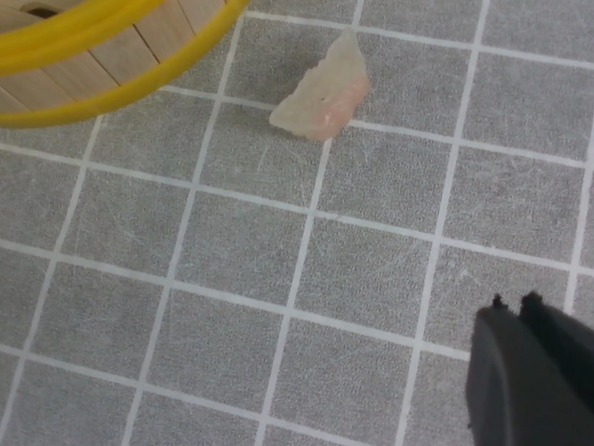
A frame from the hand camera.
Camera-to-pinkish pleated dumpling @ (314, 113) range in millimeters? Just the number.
250
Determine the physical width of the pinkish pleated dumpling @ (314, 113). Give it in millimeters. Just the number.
24
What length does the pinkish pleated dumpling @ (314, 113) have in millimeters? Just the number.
42
